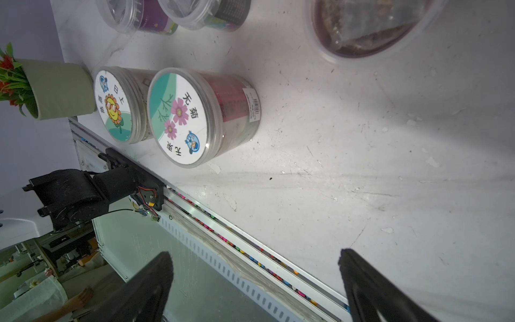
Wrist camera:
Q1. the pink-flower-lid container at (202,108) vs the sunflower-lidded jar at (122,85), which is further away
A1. The sunflower-lidded jar.

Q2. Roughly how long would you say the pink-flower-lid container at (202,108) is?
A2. 114 millimetres.

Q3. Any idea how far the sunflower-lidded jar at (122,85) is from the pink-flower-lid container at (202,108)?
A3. 115 millimetres.

